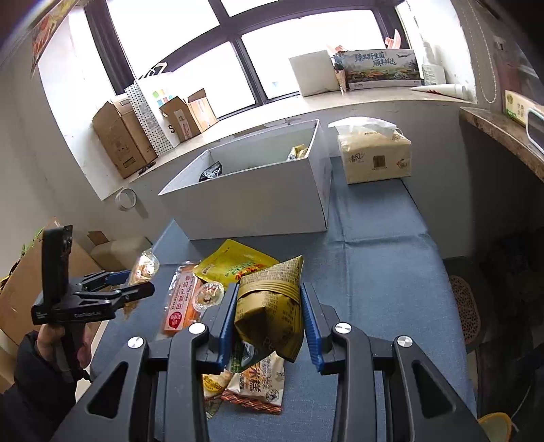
Between the spot at pixel (365, 277) and the spot at pixel (330, 81), the one closer to the camera is the spot at pixel (365, 277).
The estimated distance from the spot at pixel (352, 269) to the spot at pixel (276, 69) is 99.8 cm.
Of the spot at pixel (114, 186) and the spot at pixel (352, 269), the one in front from the camera's view is the spot at pixel (352, 269).
The spot at pixel (263, 403) has a depth from the camera of 15.3 cm.
From the viewpoint of this photo, the spot at pixel (377, 75) is 49.8 cm away.
Looking through the camera, the spot at pixel (276, 69) is about 77.4 cm away.
